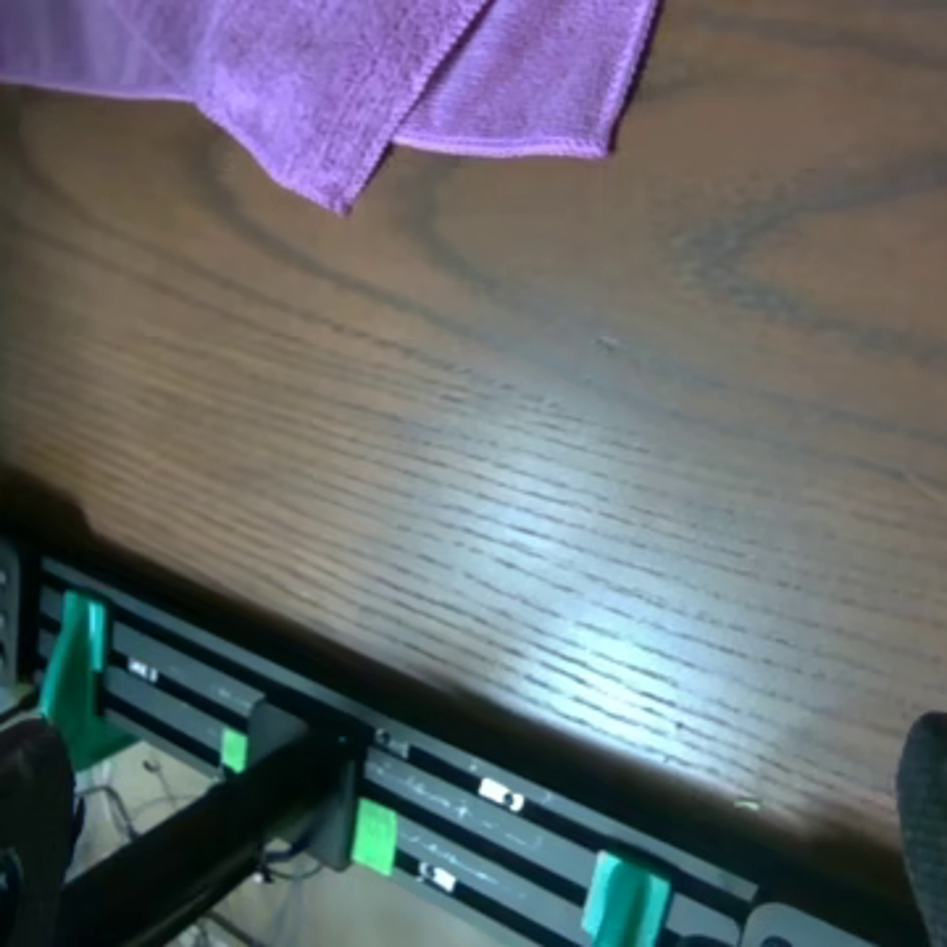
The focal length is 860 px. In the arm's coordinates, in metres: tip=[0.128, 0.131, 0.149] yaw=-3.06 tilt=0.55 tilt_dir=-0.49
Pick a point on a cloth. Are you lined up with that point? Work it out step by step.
Cloth: pixel (327, 77)
Where the gripper would land: (744, 522)
Gap right in the picture ≈ -0.139 m
Gap up in the picture ≈ 0.136 m
Picture right, in the arm's axes = (cos(yaw), sin(yaw)) = (cos(-3.06), sin(-3.06)) = (-0.997, -0.082)
Picture up, in the arm's axes = (-sin(yaw), cos(yaw)) = (0.082, -0.997)
Move = gap right × picture right + gap up × picture up = -0.139 × (-0.997, -0.082) + 0.136 × (0.082, -0.997) = (0.150, -0.124) m
Target = tip + move = (0.128, 0.131) + (0.150, -0.124) = (0.278, 0.007) m
Length of the move = √(0.150² + (-0.124)²) = 0.195 m
Lined up (within 0.02 m)? 0.195 ≥ 0.02, so no
